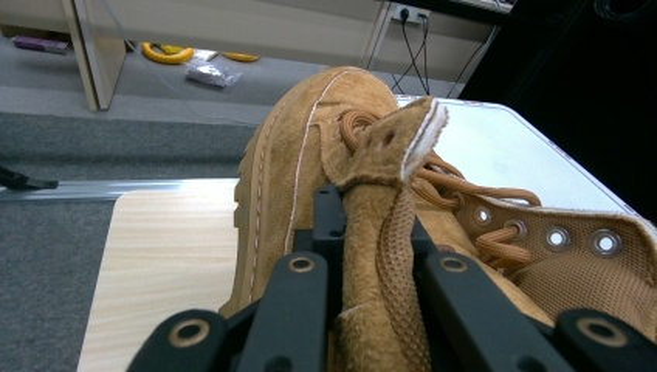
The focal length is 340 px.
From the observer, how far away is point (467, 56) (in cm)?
170.9

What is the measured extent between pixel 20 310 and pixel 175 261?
819 mm

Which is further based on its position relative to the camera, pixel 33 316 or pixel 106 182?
pixel 106 182

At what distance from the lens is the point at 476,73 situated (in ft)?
4.56

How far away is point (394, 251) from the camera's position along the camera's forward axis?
0.257 feet

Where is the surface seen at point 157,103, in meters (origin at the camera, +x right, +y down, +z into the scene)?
(-0.815, -0.398, 1.594)

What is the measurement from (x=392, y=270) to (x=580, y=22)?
1.40 m

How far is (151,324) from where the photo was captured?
1.031ft

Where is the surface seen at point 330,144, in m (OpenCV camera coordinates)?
(0.001, -0.018, 0.148)

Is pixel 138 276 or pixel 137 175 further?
pixel 137 175

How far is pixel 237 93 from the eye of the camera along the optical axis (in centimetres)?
182.1

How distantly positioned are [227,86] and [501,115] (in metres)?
1.68

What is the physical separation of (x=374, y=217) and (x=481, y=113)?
40.1 centimetres

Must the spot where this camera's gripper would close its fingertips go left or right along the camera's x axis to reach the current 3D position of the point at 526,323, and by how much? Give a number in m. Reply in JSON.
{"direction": "right", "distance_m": 0.023}

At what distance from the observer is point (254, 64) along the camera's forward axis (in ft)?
6.92

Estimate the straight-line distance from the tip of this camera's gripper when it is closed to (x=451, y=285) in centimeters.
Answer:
5.3

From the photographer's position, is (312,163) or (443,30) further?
(443,30)

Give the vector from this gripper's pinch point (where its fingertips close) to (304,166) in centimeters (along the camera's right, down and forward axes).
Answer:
(-2.0, -1.6, 2.9)

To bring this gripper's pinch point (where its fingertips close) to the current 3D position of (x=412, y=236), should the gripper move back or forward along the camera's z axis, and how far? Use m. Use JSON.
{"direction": "back", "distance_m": 0.030}

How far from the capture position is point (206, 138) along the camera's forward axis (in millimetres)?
1492

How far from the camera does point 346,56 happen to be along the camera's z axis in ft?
5.17

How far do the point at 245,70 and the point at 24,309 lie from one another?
157.4 cm

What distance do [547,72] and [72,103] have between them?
1926mm

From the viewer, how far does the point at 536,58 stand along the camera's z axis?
3.985 feet

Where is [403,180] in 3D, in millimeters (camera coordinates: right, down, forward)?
(19, -2, 86)

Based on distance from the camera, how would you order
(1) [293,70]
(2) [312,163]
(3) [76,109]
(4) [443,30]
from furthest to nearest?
1. (1) [293,70]
2. (4) [443,30]
3. (3) [76,109]
4. (2) [312,163]

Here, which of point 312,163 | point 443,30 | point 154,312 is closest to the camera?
point 312,163
